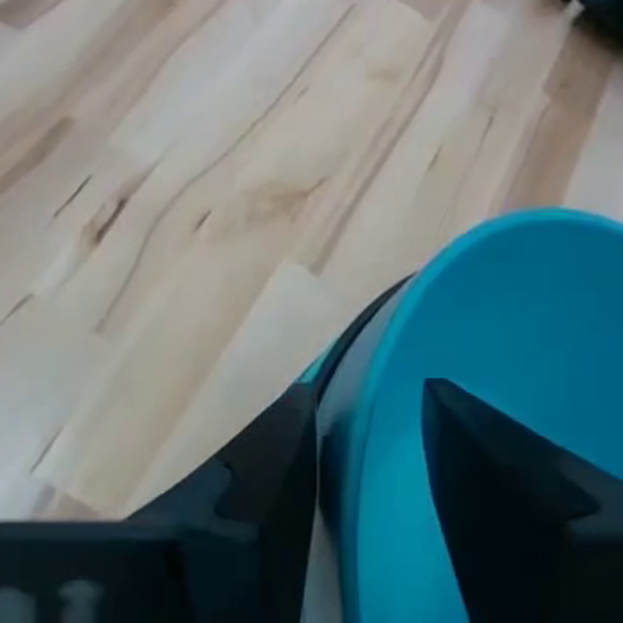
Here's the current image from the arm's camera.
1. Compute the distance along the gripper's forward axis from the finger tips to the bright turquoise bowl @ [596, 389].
approximately 0.059 meters
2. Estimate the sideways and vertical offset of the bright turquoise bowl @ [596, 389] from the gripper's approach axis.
right: 0.074 meters, down: 0.028 meters
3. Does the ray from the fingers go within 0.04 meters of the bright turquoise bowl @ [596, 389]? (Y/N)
N
